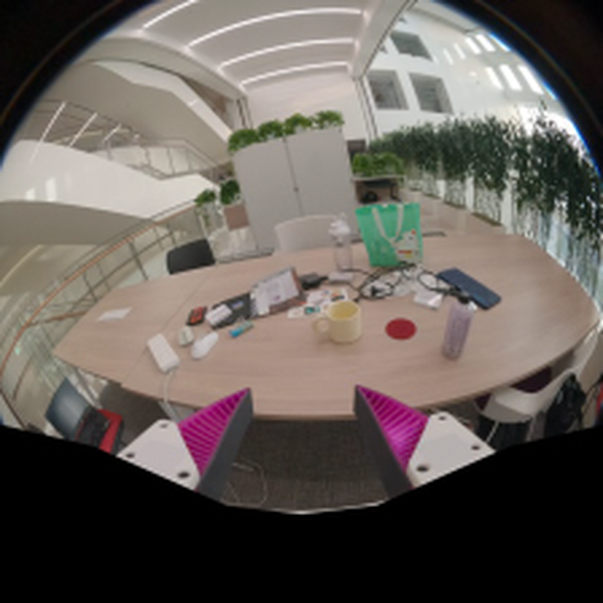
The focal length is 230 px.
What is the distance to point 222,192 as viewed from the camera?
329.6 centimetres

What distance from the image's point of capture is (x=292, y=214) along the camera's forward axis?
3.23m

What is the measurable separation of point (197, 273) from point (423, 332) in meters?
1.39

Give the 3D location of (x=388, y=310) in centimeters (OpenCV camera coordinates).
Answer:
(27.5, 3.4, 71.8)

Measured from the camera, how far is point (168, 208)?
4.08 meters

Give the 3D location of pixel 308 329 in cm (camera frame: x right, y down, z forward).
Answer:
(1.6, 9.2, 72.7)

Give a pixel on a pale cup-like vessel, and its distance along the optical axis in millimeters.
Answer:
[337, 321], 603 millimeters

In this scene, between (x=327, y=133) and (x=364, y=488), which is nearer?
(x=364, y=488)

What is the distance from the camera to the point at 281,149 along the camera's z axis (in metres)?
2.74

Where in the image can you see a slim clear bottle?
[456,335]

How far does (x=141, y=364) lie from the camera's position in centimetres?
71.4

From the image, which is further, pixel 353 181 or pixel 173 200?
pixel 173 200

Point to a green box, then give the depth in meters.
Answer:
(383,235), 0.900 meters

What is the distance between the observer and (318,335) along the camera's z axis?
689mm

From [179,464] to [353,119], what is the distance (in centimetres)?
694.0

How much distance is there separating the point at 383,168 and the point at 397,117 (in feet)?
11.40

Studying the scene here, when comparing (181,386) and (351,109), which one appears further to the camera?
(351,109)

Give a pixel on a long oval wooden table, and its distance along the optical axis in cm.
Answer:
[297, 364], 60.7 cm

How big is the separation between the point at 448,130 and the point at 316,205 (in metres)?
2.58

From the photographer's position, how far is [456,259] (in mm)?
915

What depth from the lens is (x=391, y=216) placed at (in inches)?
33.51

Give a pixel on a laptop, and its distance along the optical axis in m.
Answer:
[273, 292], 0.946 m
